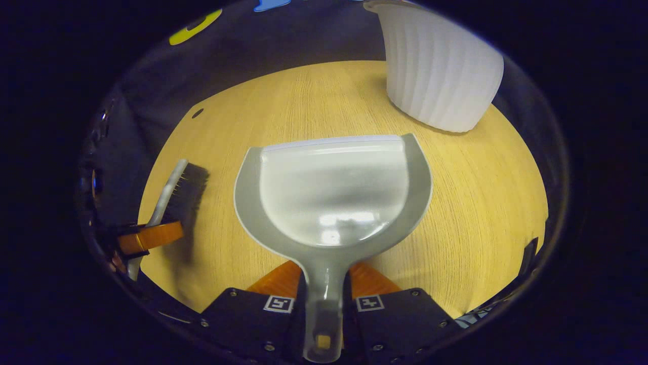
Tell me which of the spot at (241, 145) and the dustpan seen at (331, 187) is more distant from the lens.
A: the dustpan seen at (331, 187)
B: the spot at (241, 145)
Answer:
B: the spot at (241, 145)
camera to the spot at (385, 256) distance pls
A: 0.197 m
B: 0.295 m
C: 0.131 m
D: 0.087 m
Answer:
C: 0.131 m
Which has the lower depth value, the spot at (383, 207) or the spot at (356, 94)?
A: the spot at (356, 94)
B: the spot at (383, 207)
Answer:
B: the spot at (383, 207)
